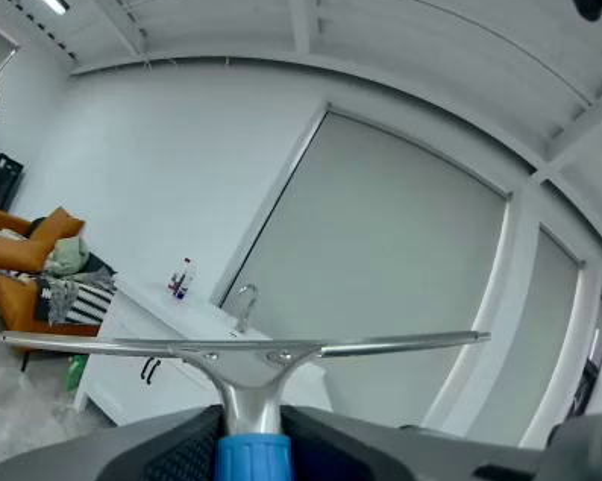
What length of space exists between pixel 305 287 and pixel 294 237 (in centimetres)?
34.3

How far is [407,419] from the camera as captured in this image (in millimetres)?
1181

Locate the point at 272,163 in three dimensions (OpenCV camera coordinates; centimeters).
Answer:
(-17.9, -51.9, 153.8)

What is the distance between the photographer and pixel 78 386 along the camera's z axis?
0.710 meters

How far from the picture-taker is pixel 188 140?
1.662 m

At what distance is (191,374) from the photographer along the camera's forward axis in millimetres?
699

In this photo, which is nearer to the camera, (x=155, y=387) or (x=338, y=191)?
(x=155, y=387)

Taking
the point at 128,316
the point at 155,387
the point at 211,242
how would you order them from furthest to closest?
the point at 211,242 > the point at 128,316 > the point at 155,387

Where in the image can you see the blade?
[235,348]

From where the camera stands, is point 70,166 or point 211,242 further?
point 70,166

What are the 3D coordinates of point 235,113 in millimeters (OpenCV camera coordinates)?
(-467, -1026, 1722)

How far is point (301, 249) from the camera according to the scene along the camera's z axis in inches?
60.38

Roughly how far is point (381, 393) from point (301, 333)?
25.72 inches

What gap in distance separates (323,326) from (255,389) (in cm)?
138.7

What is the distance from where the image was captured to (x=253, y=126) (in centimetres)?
165.9

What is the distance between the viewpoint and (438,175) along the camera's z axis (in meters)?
1.709

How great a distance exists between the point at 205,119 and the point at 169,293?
144.6 cm

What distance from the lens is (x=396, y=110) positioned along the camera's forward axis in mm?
1701
